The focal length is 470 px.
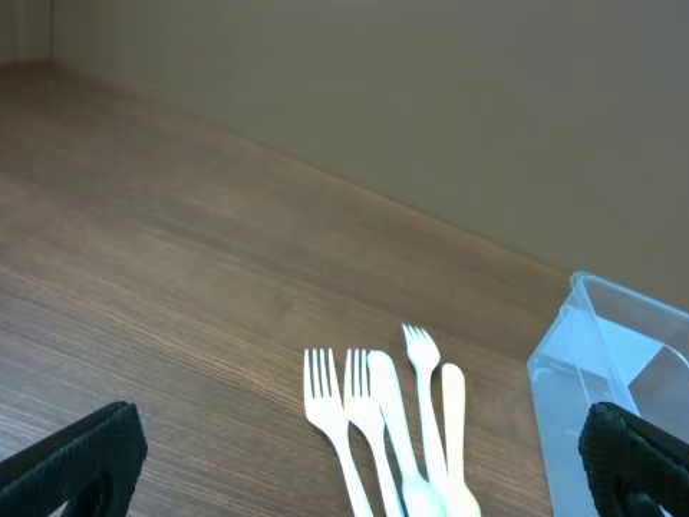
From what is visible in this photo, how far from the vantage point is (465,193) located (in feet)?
1.948

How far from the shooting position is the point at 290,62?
57.1cm

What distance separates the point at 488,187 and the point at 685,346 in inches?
11.10

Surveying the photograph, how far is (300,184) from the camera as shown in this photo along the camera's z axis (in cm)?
57.4

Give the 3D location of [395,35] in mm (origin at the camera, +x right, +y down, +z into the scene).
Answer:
(58, -253, 525)

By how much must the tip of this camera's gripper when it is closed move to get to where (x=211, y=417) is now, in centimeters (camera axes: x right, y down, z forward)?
(-8.3, 6.1, 18.6)

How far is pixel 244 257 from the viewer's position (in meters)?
0.419

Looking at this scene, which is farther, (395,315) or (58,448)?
(395,315)

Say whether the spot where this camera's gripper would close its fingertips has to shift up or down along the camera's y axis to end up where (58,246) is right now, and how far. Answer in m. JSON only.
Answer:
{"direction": "up", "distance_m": 0.043}

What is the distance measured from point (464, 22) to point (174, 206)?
1.188ft

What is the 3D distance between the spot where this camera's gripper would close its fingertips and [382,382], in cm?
25.4

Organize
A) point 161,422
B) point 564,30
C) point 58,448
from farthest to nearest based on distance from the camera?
1. point 564,30
2. point 161,422
3. point 58,448

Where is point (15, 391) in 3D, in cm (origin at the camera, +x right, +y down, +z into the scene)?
(-17.8, 7.2, 25.8)

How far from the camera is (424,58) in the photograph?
20.82 inches

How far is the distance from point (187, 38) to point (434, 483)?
57.0 cm

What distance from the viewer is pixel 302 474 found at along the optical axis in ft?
0.881

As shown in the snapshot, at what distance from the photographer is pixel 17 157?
1.428 feet

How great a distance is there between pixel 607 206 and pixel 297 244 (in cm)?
38.4

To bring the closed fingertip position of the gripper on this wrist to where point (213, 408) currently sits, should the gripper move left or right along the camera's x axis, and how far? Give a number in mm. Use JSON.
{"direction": "left", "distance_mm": 83}

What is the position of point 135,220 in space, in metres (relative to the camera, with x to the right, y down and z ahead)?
(-0.181, -0.033, 0.413)

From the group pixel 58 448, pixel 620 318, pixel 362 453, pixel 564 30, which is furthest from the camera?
pixel 564 30

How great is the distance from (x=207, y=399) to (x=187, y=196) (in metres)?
0.245

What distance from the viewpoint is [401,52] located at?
0.533 meters

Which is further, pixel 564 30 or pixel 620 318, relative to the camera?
pixel 564 30

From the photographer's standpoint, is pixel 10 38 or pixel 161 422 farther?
pixel 10 38

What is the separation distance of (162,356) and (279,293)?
113 mm

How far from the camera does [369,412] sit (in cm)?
31.5
